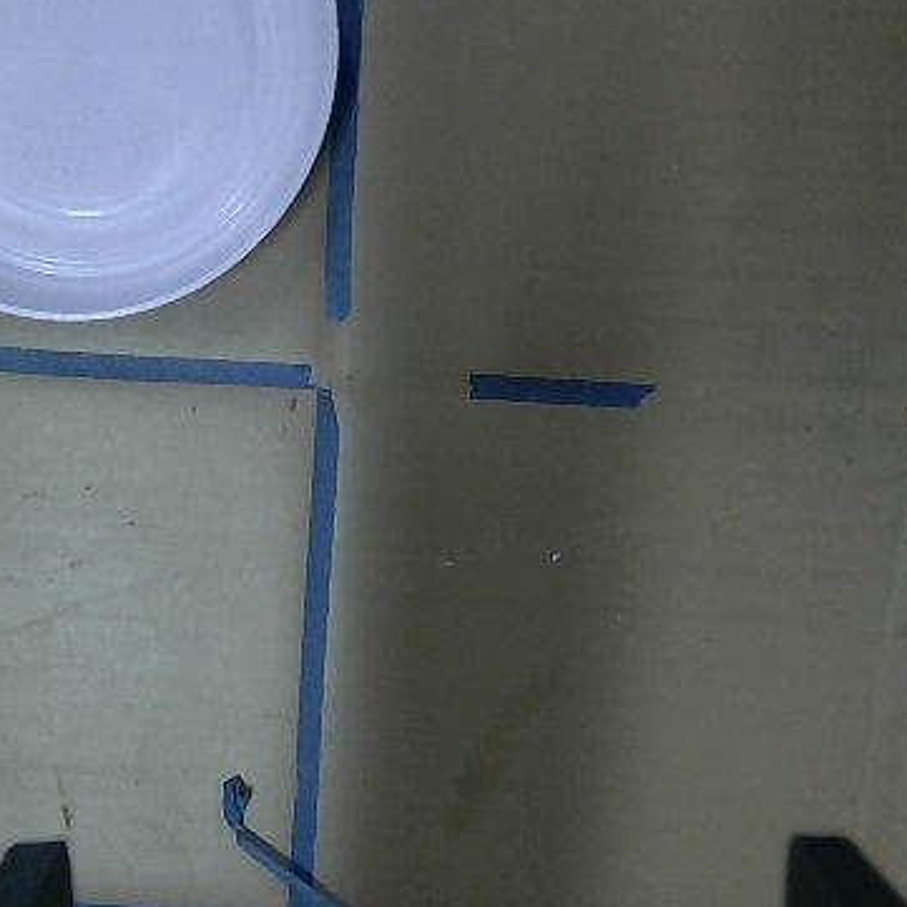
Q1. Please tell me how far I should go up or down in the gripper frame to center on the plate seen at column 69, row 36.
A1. up: 177 millimeters

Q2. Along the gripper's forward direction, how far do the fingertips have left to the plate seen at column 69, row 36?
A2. 302 millimeters

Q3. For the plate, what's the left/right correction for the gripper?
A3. left: 118 millimeters

